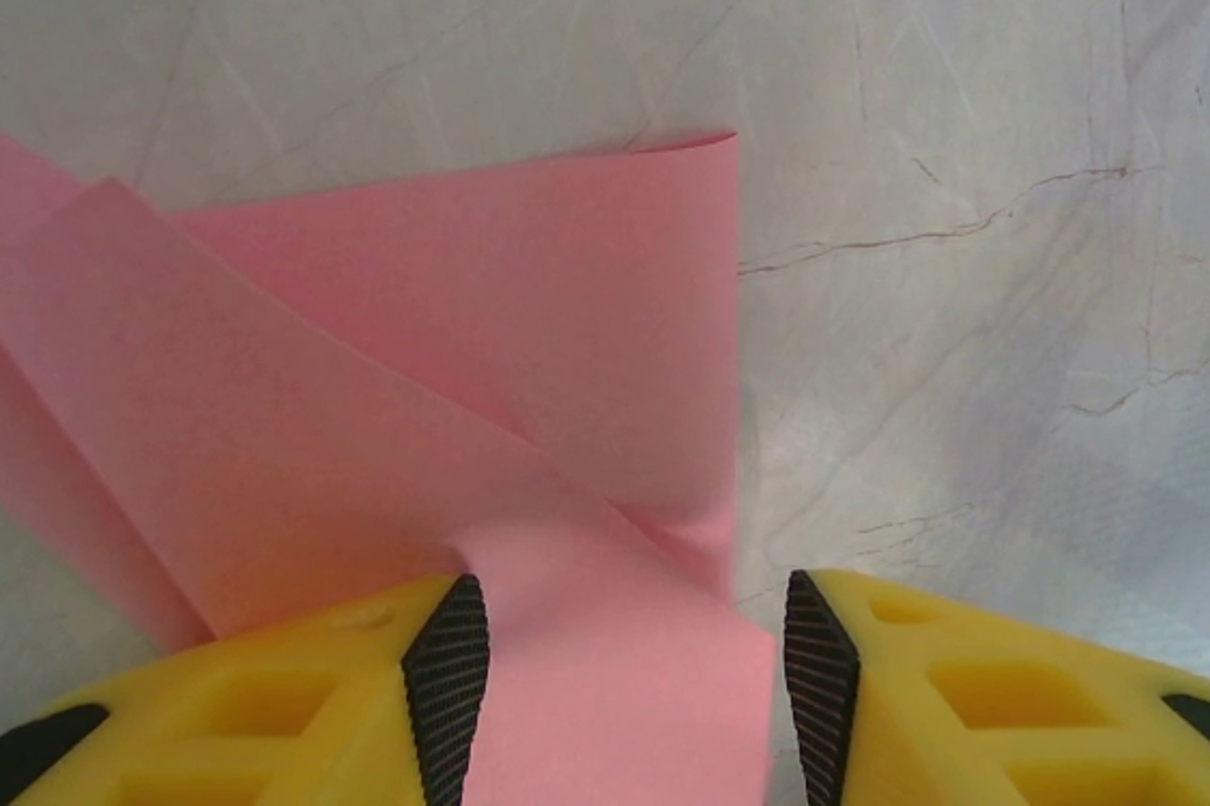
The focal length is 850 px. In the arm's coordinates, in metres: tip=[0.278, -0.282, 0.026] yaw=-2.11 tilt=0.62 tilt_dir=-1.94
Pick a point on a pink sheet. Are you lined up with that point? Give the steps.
Pink sheet: at (258, 413)
Going straight down, the gripper lands at: (581, 565)
Error right in the image: about -0.032 m
Error up in the image: about 0.030 m
Image right, in the arm's axes = (cos(yaw), sin(yaw)) = (cos(-2.11), sin(-2.11)) = (-0.513, -0.858)
Image up, in the arm's axes = (-sin(yaw), cos(yaw)) = (0.858, -0.513)
Move = error right * image right + error up * image up = -0.032 * (-0.513, -0.858) + 0.030 * (0.858, -0.513) = (0.042, 0.012) m
Goal = tip + move = (0.278, -0.282) + (0.042, 0.012) = (0.320, -0.270) m
Length of the move = sqrt(0.042^2 + 0.012^2) = 0.044 m
Lined up (within 0.02 m)? 0.044 >= 0.02, so no
